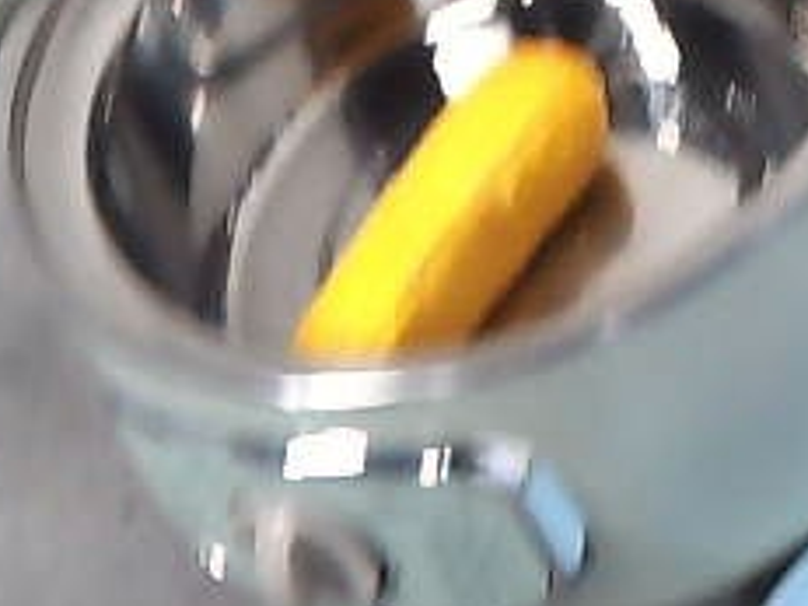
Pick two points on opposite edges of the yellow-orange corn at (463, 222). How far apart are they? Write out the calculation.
Physical size: about 4.4 cm
Endpoints: (400, 170), (524, 272)
Size in pixels = sqrt((524 - 400)^2 + (272 - 170)^2) = 161 px
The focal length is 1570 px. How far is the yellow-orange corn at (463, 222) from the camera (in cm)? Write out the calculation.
Distance = focal length * physical size / size in pixels = 1570 * 4.4 / 161 = 42.9 cm
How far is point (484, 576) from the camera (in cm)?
36.6
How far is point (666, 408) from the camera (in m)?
0.339
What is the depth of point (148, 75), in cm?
44.6
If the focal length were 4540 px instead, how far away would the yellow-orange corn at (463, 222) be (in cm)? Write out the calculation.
Distance = focal length * physical size / size in pixels = 4540 * 4.4 / 161 = 124.1 cm
